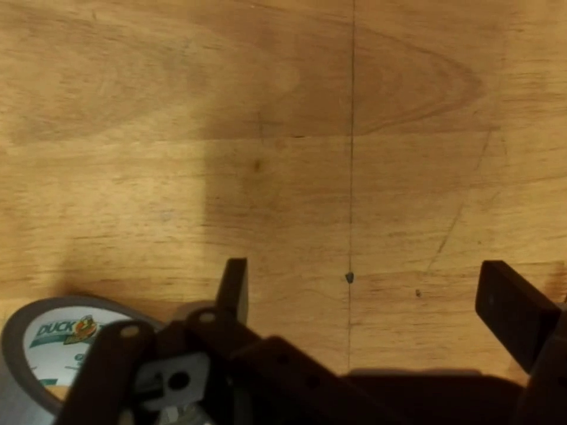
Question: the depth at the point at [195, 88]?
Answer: The camera is 8.2 in from the point at [195, 88].

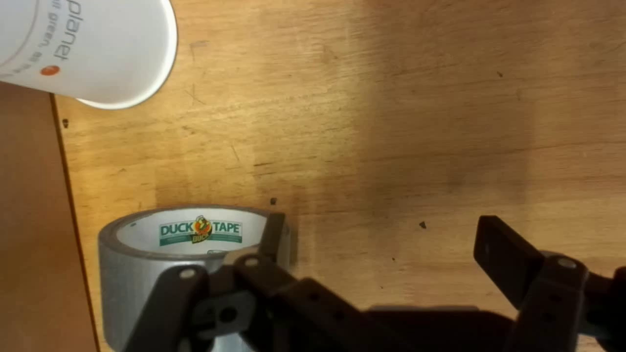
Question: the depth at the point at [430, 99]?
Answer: The camera is 8.1 in from the point at [430, 99].

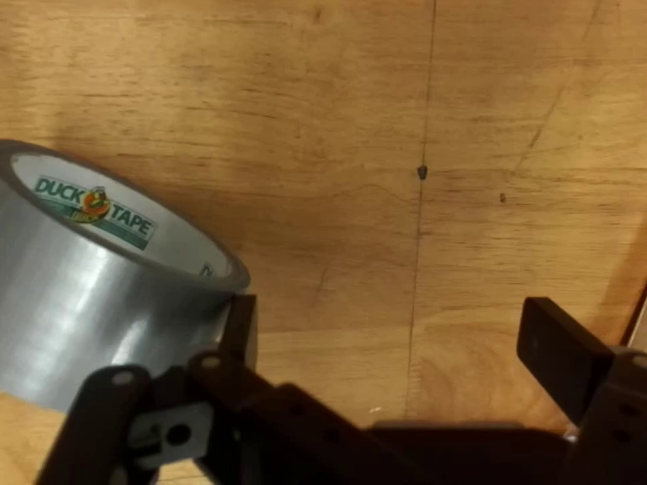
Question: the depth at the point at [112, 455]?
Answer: The camera is 3.3 in from the point at [112, 455].

